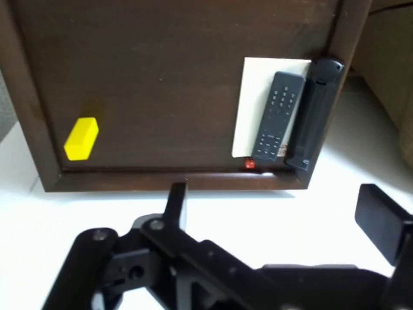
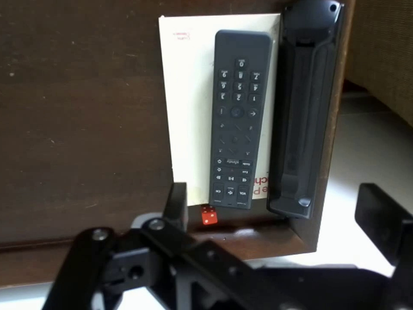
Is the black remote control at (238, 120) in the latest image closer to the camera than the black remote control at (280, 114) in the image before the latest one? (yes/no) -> yes
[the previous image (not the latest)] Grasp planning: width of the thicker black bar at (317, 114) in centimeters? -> 5.2
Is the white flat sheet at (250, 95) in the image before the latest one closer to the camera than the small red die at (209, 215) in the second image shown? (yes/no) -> no
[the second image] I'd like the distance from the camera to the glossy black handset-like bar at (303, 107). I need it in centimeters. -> 27.3
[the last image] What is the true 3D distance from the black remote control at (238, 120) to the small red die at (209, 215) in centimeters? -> 12.0
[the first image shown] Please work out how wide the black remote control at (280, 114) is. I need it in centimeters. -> 4.6
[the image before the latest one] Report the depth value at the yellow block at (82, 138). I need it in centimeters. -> 49.9
